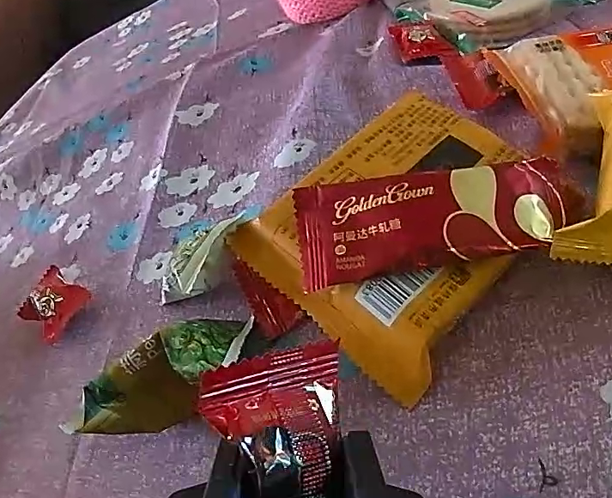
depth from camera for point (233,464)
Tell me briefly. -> 10.0 cm, roughly.
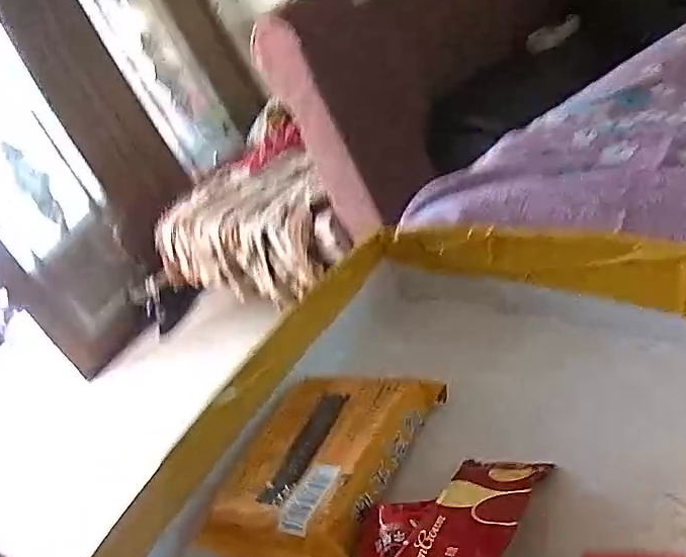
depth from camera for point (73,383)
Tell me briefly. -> 305.1 cm, roughly.
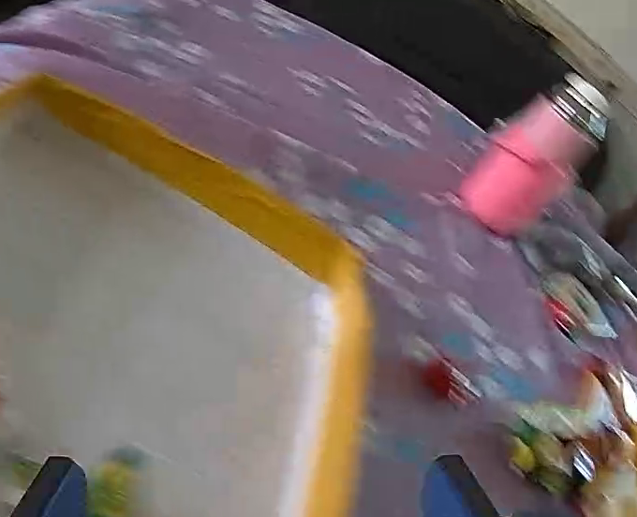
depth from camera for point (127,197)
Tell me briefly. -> 31.7 cm, roughly.
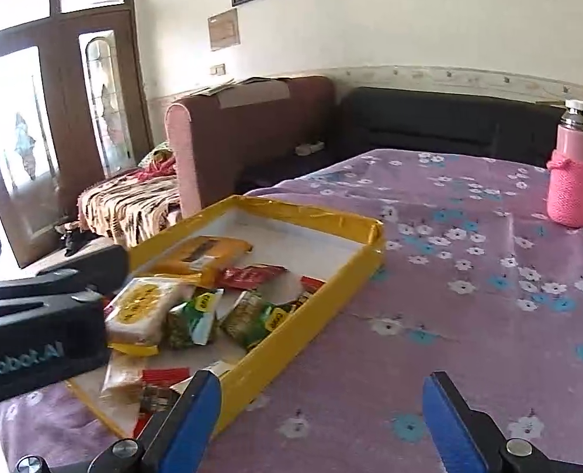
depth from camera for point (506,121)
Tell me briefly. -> 130.3 cm, roughly.
